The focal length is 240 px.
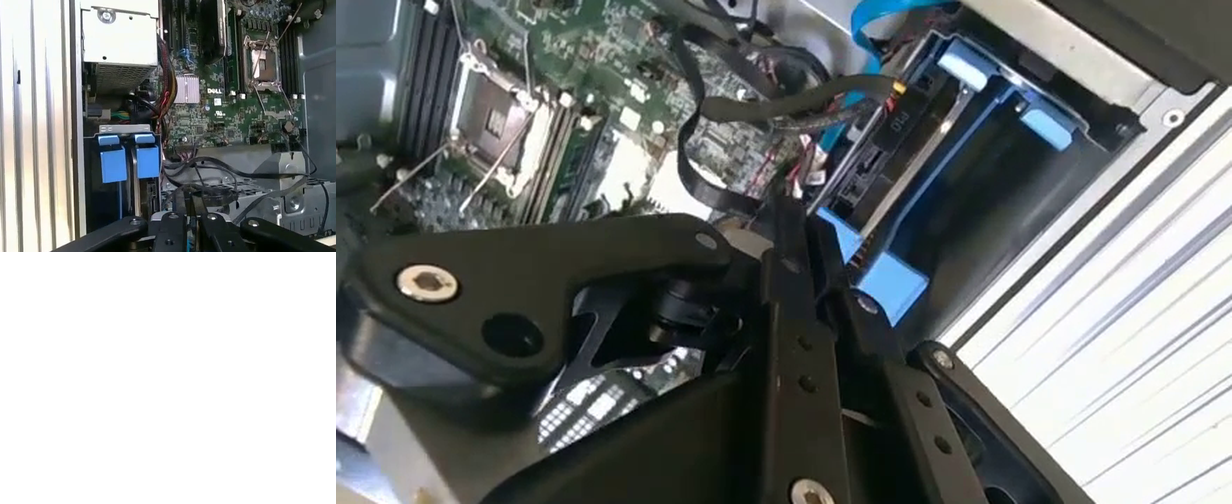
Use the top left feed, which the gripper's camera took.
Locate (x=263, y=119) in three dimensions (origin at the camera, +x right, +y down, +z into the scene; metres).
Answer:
(0.169, -0.011, 0.423)

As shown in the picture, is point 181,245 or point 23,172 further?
point 23,172

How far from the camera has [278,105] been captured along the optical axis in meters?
0.442

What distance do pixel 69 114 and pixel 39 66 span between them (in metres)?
0.079

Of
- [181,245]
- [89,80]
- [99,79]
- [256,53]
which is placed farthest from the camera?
[256,53]

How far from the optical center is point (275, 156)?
34.2cm

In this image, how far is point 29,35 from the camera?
335 mm

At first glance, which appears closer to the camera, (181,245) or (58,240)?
(181,245)

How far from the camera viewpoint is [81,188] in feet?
0.591

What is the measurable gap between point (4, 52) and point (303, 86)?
50.0 cm

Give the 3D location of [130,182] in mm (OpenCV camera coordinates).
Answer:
(-35, 53, 220)

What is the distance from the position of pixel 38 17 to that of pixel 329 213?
51.8cm

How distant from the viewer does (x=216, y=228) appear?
0.352 ft

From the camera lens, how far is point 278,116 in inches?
15.71

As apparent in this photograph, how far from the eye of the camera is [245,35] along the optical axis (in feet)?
1.384

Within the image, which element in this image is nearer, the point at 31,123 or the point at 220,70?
the point at 31,123

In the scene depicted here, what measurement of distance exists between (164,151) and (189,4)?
24.1 cm

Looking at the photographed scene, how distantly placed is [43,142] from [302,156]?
36.9cm

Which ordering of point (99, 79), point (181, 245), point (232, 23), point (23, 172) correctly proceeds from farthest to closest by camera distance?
point (232, 23)
point (23, 172)
point (99, 79)
point (181, 245)

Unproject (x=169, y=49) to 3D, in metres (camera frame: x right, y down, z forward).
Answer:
(0.002, -0.118, 0.367)

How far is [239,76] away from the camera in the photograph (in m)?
0.390

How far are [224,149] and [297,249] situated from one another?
318mm

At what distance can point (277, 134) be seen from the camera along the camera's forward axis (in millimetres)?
437
